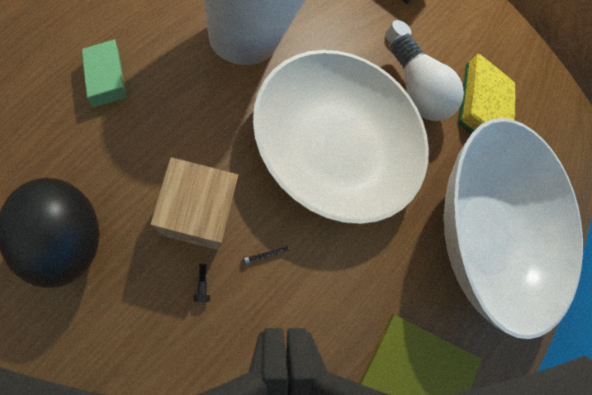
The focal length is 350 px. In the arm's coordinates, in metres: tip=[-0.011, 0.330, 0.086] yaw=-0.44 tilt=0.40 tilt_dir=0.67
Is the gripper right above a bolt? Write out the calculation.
Bolt: pixel (202, 286)
Where the gripper would land: (239, 315)
Error right in the picture ≈ -0.025 m
Error up in the picture ≈ 0.018 m
Picture right, in the arm's axes = (cos(yaw), sin(yaw)) = (cos(-0.44), sin(-0.44)) = (0.905, -0.426)
Picture up, in the arm's axes = (-sin(yaw), cos(yaw)) = (0.426, 0.905)
Move = error right × picture right + error up × picture up = -0.025 × (0.905, -0.426) + 0.018 × (0.426, 0.905) = (-0.015, 0.027) m
New position = tip + move = (-0.011, 0.330) + (-0.015, 0.027) = (-0.026, 0.357) m
Distance to move = √((-0.015)² + 0.027²) = 0.031 m
Lined up (within 0.02 m)? 0.031 ≥ 0.02, so no
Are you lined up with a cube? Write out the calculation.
Cube: pixel (194, 203)
Where the gripper would land: (239, 315)
Error right in the picture ≈ -0.032 m
Error up in the picture ≈ 0.065 m
Picture right, in the arm's axes = (cos(yaw), sin(yaw)) = (cos(-0.44), sin(-0.44)) = (0.905, -0.426)
Picture up, in the arm's axes = (-sin(yaw), cos(yaw)) = (0.426, 0.905)
Move = error right × picture right + error up × picture up = -0.032 × (0.905, -0.426) + 0.065 × (0.426, 0.905) = (-0.001, 0.072) m
New position = tip + move = (-0.011, 0.330) + (-0.001, 0.072) = (-0.012, 0.402) m
Distance to move = √((-0.001)² + 0.072²) = 0.072 m
Lined up (within 0.02 m)? 0.072 ≥ 0.02, so no
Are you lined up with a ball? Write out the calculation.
Ball: pixel (48, 232)
Where the gripper would land: (239, 315)
Error right in the picture ≈ -0.108 m
Error up in the picture ≈ 0.040 m
Picture right, in the arm's axes = (cos(yaw), sin(yaw)) = (cos(-0.44), sin(-0.44)) = (0.905, -0.426)
Picture up, in the arm's axes = (-sin(yaw), cos(yaw)) = (0.426, 0.905)
Move = error right × picture right + error up × picture up = -0.108 × (0.905, -0.426) + 0.040 × (0.426, 0.905) = (-0.081, 0.082) m
New position = tip + move = (-0.011, 0.330) + (-0.081, 0.082) = (-0.092, 0.412) m
Distance to move = √((-0.081)² + 0.082²) = 0.115 m
Lined up (within 0.02 m)? 0.115 ≥ 0.02, so no
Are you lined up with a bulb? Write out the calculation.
Bulb: pixel (428, 80)
Where the gripper would land: (239, 315)
Error right in the picture ≈ 0.142 m
Error up in the picture ≈ 0.177 m
Picture right, in the arm's axes = (cos(yaw), sin(yaw)) = (cos(-0.44), sin(-0.44)) = (0.905, -0.426)
Picture up, in the arm's axes = (-sin(yaw), cos(yaw)) = (0.426, 0.905)
Move = error right × picture right + error up × picture up = 0.142 × (0.905, -0.426) + 0.177 × (0.426, 0.905) = (0.204, 0.100) m
New position = tip + move = (-0.011, 0.330) + (0.204, 0.100) = (0.193, 0.430) m
Distance to move = √(0.204² + 0.100²) = 0.227 m
Lined up (within 0.02 m)? 0.227 ≥ 0.02, so no
